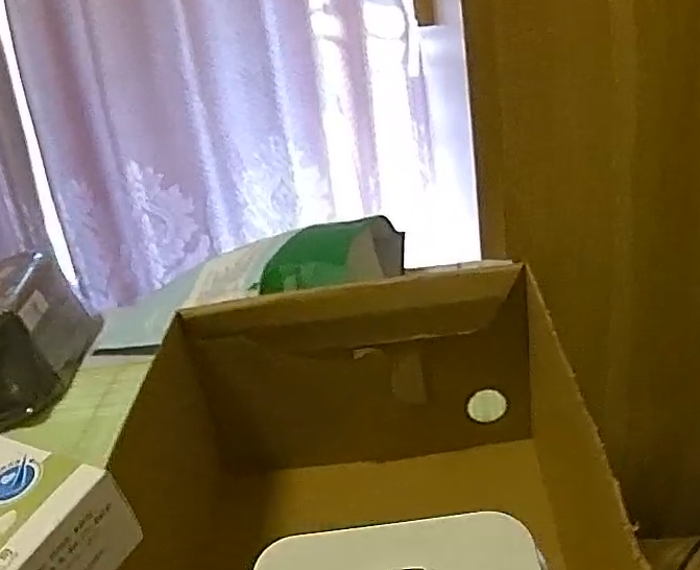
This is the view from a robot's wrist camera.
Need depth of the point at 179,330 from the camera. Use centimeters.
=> around 45.9cm
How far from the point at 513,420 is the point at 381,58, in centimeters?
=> around 109.4cm
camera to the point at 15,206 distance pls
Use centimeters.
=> around 159.6cm
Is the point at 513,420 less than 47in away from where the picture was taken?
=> yep
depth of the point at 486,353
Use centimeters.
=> around 46.6cm
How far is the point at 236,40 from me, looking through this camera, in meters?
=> around 1.474m
